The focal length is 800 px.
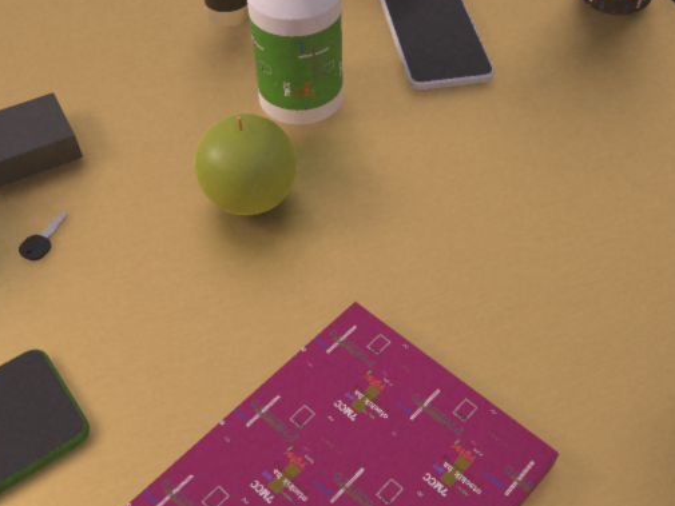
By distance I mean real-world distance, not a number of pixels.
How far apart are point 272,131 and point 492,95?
214 millimetres

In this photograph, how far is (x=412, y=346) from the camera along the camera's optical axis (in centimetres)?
49.6

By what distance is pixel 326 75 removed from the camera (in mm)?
622

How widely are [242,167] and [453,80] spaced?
22.6 centimetres

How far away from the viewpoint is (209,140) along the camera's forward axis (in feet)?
1.805

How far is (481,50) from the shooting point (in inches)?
27.32

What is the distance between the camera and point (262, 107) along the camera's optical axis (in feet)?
2.168

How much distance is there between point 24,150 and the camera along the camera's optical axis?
1.976 feet

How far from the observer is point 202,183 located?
557 mm

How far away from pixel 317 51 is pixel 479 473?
328 mm

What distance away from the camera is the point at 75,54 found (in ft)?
2.339

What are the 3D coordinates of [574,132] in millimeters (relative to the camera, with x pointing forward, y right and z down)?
(638, 189, -96)

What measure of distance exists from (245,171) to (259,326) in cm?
10.5

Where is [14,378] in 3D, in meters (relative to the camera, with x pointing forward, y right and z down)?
(0.497, -0.200, 0.078)

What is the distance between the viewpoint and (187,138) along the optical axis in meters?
0.642

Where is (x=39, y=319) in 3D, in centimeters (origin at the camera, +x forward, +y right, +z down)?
(53.4, -19.8, 4.4)
